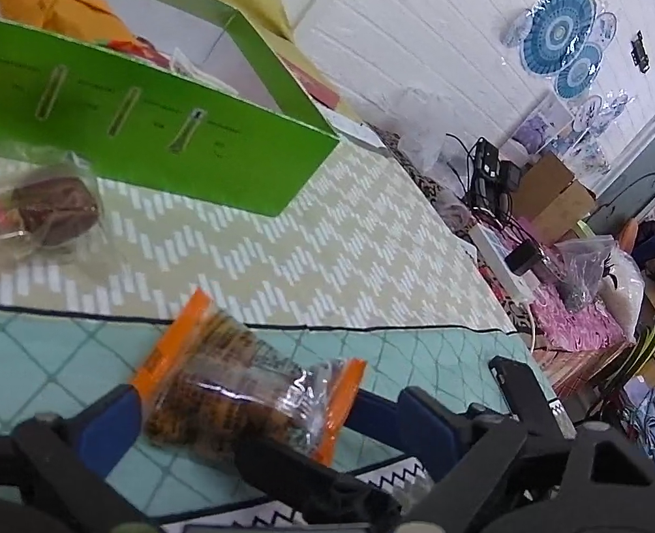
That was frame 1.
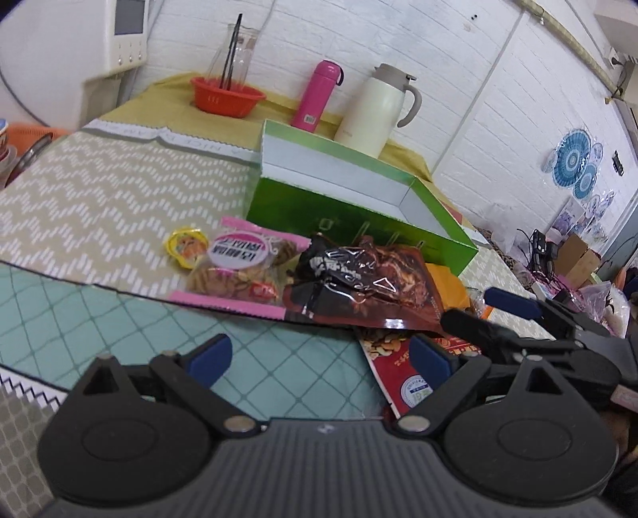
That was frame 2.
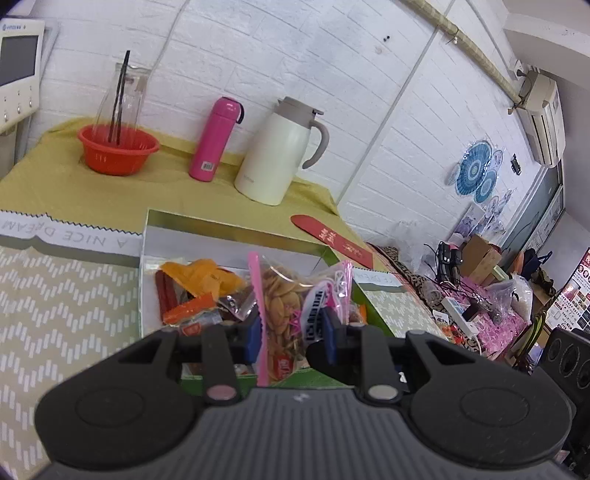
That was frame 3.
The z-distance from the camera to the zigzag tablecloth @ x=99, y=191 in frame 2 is 23.2 cm.
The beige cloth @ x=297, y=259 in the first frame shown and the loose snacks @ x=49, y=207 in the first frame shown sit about 16.5 cm from each other.
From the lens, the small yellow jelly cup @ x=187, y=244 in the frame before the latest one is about 22.0 cm away.
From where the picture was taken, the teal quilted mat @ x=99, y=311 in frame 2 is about 15.5 cm away.
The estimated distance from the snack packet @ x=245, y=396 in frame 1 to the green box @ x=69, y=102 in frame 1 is 15.0 cm.
